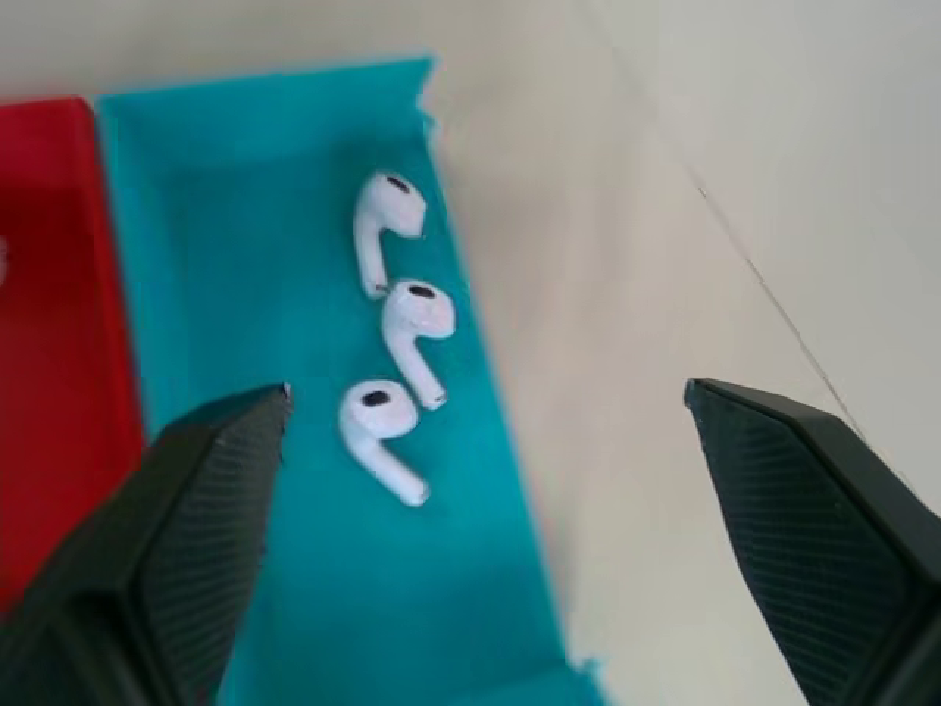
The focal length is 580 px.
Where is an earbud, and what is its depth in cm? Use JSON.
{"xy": [390, 205], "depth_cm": 18.3}
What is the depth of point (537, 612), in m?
0.175
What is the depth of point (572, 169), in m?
0.218
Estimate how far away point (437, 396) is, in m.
0.181
